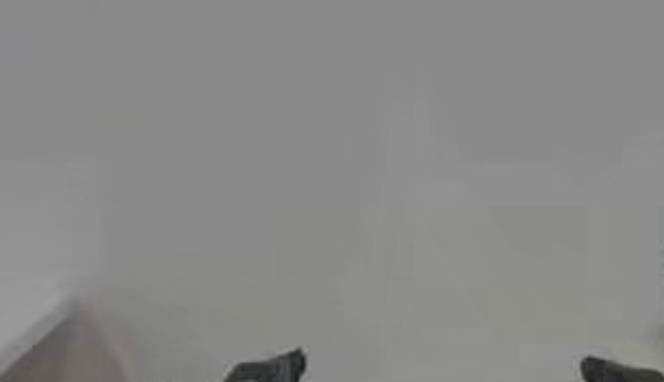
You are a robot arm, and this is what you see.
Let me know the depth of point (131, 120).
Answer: Approximately 65.6 cm.
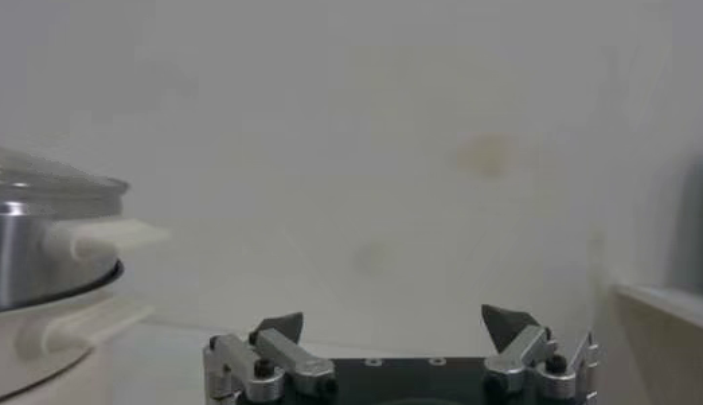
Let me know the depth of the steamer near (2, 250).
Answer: Approximately 26.5 cm.
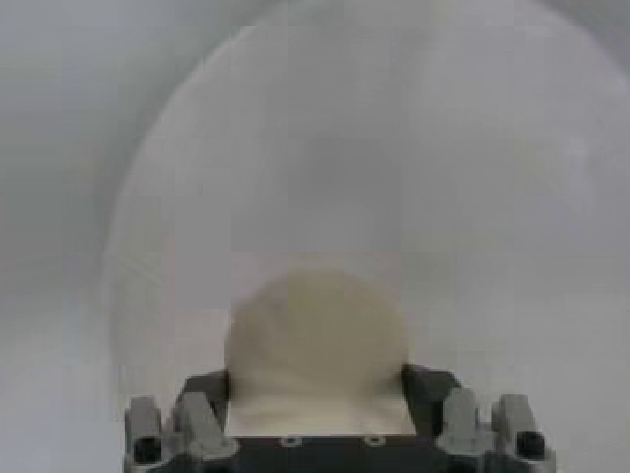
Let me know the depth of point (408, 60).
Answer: Approximately 28.7 cm.
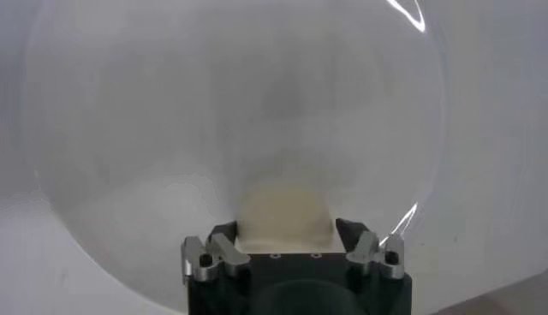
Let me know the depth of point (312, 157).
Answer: Approximately 23.6 cm.
